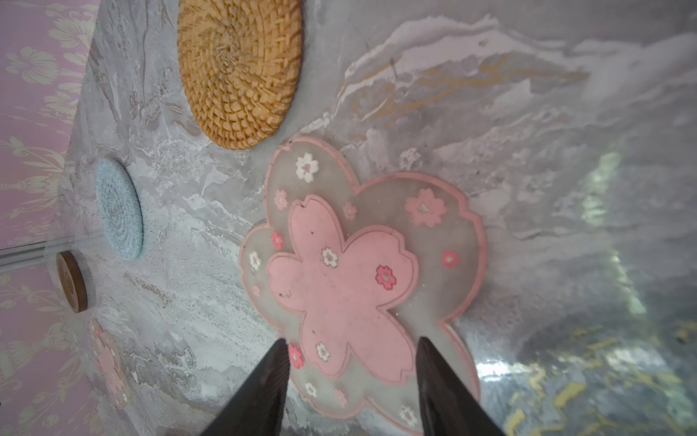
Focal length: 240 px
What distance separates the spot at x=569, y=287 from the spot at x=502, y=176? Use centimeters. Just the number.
4.1
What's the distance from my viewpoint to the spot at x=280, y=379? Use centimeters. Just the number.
8.3
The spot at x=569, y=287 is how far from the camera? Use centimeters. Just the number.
8.2
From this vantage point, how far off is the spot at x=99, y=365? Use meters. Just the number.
0.456
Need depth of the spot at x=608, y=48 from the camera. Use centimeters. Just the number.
6.8
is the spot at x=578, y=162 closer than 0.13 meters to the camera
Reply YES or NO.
YES.
